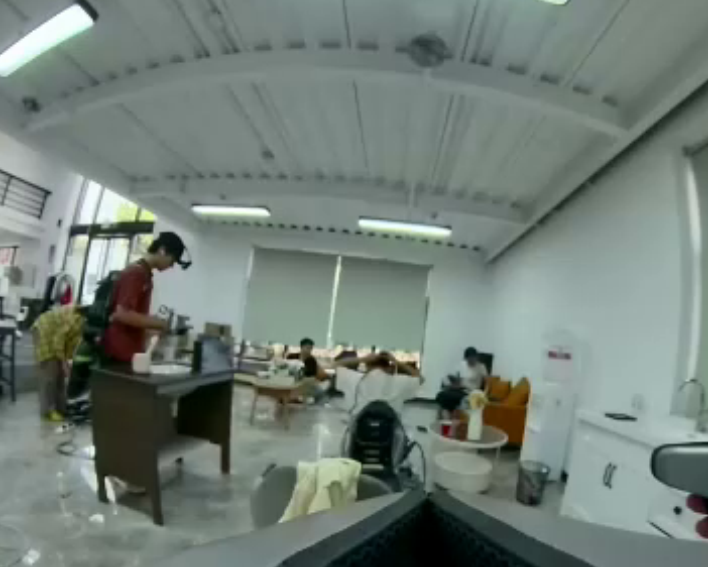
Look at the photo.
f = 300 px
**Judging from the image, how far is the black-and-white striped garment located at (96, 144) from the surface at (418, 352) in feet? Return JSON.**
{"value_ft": null}

**How far into the scene is the surface at (214, 406), counting from the camera in feet? Return JSON.**
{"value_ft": 6.4}

**Does this frame include the garment? Return JSON.**
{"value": true}

